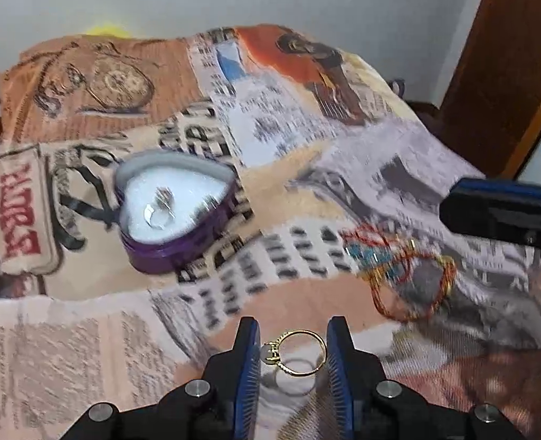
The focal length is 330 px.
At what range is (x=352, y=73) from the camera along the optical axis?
0.648 meters

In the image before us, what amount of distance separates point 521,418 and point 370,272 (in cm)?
12.6

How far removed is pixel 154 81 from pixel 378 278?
0.546 meters

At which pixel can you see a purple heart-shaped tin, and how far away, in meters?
(174, 214), 0.230 meters

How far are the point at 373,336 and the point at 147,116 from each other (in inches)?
18.89

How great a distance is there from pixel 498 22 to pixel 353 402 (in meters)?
2.249

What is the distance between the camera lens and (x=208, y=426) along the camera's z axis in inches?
2.63

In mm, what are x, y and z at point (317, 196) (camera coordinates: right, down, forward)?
(34, -18, 237)

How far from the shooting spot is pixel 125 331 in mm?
177

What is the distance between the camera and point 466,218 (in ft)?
0.341

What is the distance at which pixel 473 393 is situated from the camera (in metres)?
0.114

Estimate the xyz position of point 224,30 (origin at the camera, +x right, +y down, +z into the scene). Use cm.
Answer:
(-12.6, -48.7, 72.8)

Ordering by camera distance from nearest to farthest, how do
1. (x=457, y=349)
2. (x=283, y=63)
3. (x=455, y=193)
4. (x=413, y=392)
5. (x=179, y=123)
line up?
(x=413, y=392) → (x=455, y=193) → (x=457, y=349) → (x=179, y=123) → (x=283, y=63)

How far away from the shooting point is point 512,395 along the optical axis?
0.105 meters

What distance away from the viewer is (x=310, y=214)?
223mm

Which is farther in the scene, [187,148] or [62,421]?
[187,148]

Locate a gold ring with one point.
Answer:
(297, 352)

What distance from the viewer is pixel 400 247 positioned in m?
0.211

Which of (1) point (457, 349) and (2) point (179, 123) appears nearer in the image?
(1) point (457, 349)
